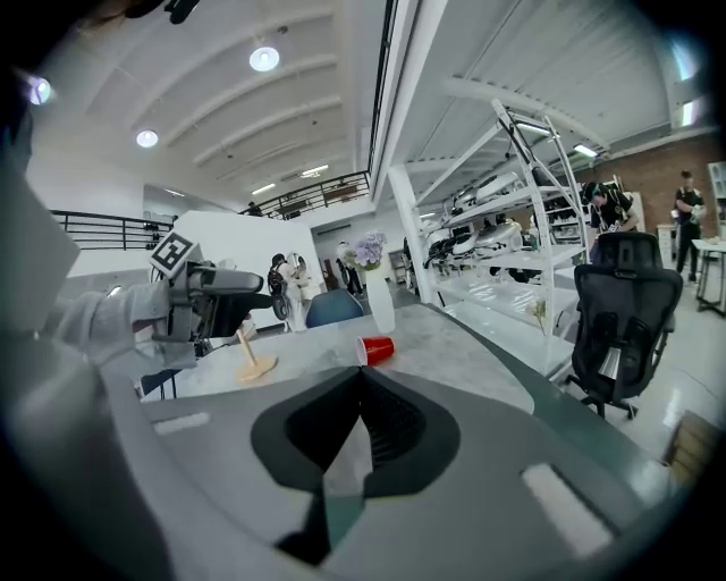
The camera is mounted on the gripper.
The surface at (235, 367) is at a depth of 0.53 metres.
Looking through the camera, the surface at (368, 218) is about 5.63 metres away.
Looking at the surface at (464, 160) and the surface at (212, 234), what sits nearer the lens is the surface at (464, 160).
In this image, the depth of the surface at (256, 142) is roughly 4.33 metres.
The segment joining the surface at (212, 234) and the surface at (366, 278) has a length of 4.73 metres.
